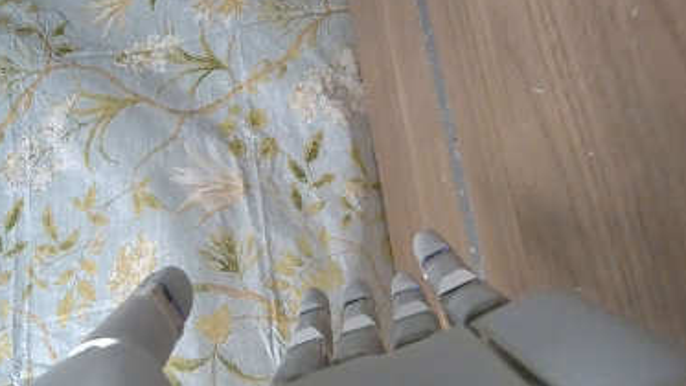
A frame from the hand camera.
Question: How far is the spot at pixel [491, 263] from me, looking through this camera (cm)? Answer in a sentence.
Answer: The camera is separated from the spot at pixel [491, 263] by 26.5 cm.

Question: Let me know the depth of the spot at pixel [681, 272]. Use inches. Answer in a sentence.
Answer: The spot at pixel [681, 272] is at a depth of 5.5 in.

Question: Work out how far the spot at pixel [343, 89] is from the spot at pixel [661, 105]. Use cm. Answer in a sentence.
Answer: The spot at pixel [343, 89] and the spot at pixel [661, 105] are 49.5 cm apart.

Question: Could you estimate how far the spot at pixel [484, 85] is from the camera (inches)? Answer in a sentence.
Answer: Along the camera's viewing axis, the spot at pixel [484, 85] is 10.1 in out.

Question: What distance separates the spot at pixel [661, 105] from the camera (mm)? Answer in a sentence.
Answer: The estimated depth of the spot at pixel [661, 105] from the camera is 144 mm.

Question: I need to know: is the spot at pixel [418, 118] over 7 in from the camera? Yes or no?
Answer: Yes

